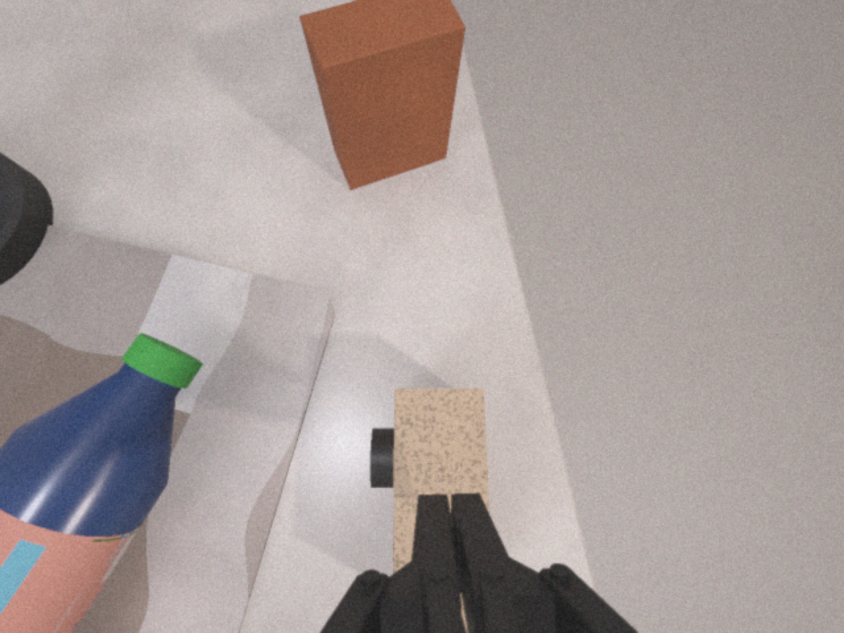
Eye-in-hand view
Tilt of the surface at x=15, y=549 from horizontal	20°
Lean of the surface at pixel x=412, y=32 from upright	89°
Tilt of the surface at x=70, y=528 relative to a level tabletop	41°
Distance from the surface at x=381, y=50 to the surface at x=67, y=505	214 mm
